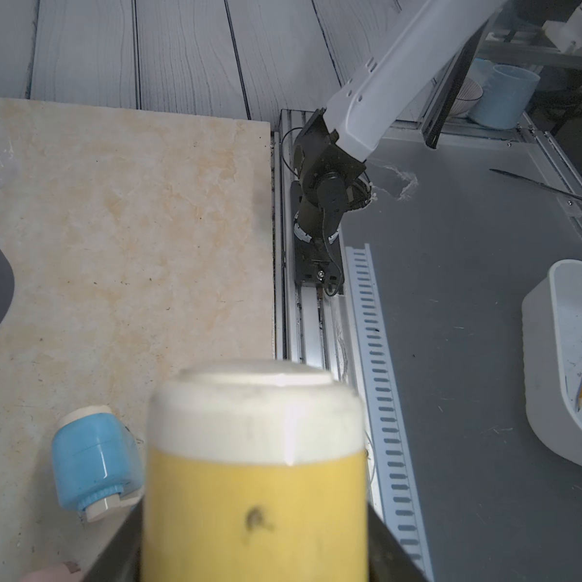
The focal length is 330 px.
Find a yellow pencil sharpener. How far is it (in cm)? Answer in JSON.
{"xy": [254, 478], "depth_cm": 5.5}
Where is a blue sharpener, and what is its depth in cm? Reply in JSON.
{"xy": [92, 456], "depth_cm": 25.8}
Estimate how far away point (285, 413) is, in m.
0.057
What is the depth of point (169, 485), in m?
0.060
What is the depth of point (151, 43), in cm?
61.1
